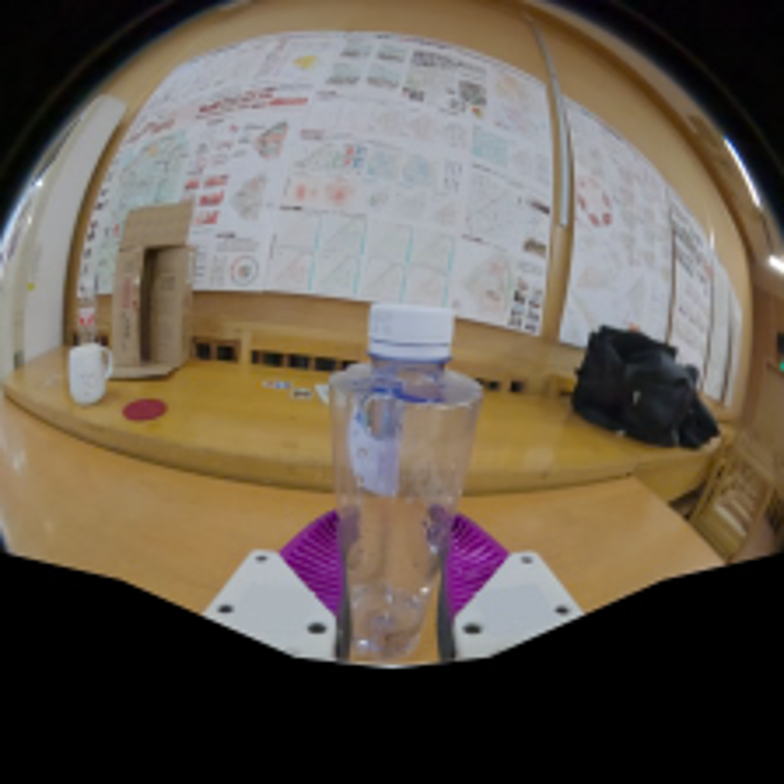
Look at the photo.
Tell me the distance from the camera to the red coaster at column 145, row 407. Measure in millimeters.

390

